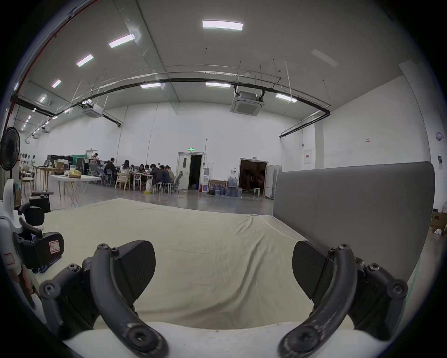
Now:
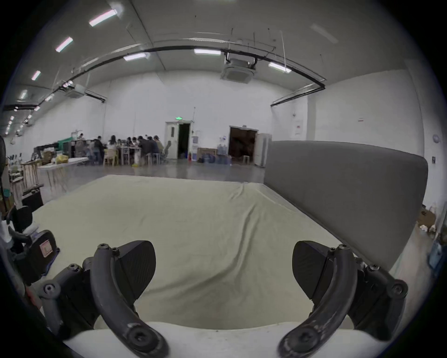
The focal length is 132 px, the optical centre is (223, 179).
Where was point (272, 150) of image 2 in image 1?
[280, 180]
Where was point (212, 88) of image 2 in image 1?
[223, 121]
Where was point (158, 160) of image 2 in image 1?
[169, 190]
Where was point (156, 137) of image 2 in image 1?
[168, 166]
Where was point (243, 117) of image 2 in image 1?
[253, 149]
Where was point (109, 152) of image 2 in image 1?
[121, 176]
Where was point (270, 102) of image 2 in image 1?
[279, 133]
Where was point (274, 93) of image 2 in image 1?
[282, 124]
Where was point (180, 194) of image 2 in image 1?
[188, 224]
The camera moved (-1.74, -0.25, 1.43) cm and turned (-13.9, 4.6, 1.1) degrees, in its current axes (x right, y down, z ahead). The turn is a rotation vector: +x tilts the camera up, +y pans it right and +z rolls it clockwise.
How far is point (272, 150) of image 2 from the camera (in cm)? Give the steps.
Match in image 1: (280, 180)
Lens distortion: small
Corrected for the turn = (280, 180) rotated by (13.9, -4.6, -1.1) degrees = (269, 147)
Shift in x = 269 − 272 = -3 px, too small to triangulate
Depth ≈ 134.5 cm
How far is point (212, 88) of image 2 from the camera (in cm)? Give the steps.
Match in image 1: (223, 121)
Lens distortion: too large to triangulate
Depth ≈ 620.3 cm
